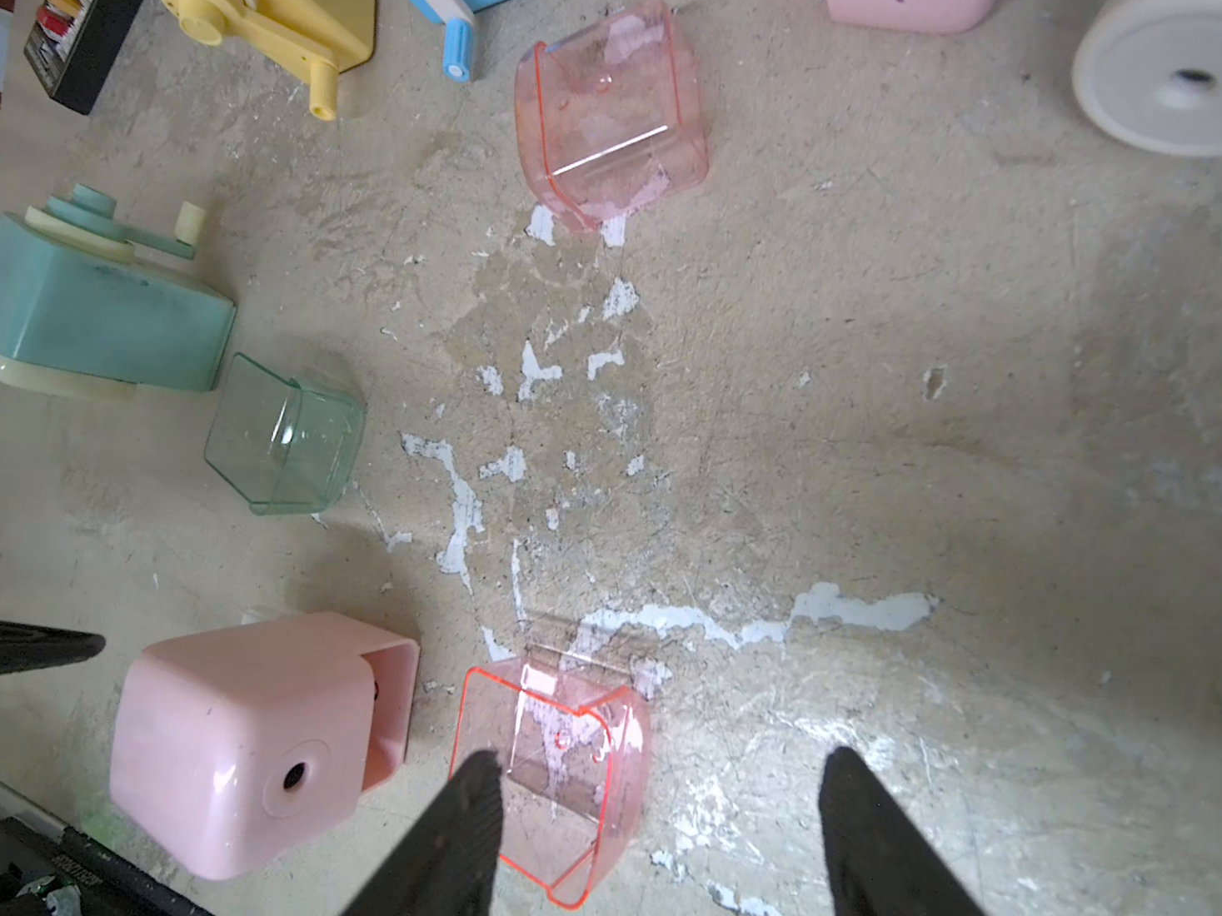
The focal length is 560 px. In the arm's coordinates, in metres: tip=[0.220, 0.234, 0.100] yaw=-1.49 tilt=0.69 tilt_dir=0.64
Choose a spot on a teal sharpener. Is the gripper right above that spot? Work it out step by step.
Teal sharpener: pixel (92, 319)
Spot straight below the gripper: (774, 664)
Error right in the image ≈ -0.291 m
Error up in the image ≈ 0.124 m
Image right, in the arm's axes = (cos(yaw), sin(yaw)) = (cos(-1.49), sin(-1.49)) = (0.081, -0.997)
Image up, in the arm's axes = (-sin(yaw), cos(yaw)) = (0.997, 0.081)
Move = error right × image right + error up × image up = -0.291 × (0.081, -0.997) + 0.124 × (0.997, 0.081) = (0.100, 0.300) m
Target = tip + move = (0.220, 0.234) + (0.100, 0.300) = (0.320, 0.534) m
Distance to move = √(0.100² + 0.300²) = 0.316 m
Lined up (within 0.02 m)? 0.316 ≥ 0.02, so no
